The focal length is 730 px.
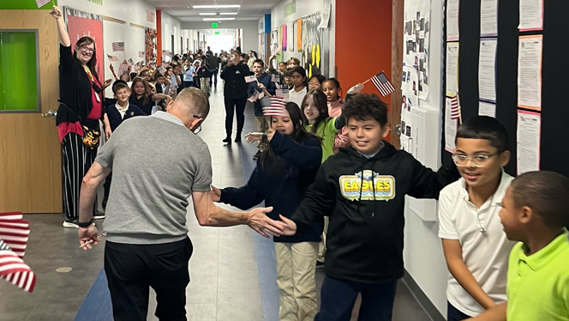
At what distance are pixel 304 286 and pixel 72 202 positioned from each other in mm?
4156

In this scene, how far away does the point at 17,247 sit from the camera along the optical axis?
2.20 meters

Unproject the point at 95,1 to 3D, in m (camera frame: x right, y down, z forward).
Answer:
(-2.87, -2.42, 11.14)

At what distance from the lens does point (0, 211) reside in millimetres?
8023

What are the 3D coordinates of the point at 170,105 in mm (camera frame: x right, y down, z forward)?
(-612, -298, 3949)

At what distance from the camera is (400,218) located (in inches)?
131

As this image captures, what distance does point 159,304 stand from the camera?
385 centimetres

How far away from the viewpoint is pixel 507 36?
3.38m

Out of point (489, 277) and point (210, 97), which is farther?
point (210, 97)

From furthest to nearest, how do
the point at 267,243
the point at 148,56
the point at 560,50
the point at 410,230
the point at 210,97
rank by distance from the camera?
1. the point at 210,97
2. the point at 148,56
3. the point at 267,243
4. the point at 410,230
5. the point at 560,50

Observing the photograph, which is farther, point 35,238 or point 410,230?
point 35,238

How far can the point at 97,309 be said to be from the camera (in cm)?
519

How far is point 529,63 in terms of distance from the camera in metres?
3.11

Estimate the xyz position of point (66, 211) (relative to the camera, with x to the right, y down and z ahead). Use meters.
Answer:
(-2.29, 0.54, 7.70)

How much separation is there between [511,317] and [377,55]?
26.1ft

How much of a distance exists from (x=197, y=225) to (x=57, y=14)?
257 centimetres

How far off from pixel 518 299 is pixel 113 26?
11.7m

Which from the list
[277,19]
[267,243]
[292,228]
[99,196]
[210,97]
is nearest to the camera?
[292,228]

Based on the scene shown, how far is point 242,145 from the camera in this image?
556 inches

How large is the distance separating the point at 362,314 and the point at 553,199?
145cm

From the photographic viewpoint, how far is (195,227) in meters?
7.69

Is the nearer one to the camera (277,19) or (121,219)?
(121,219)

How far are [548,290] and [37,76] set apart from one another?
7062mm
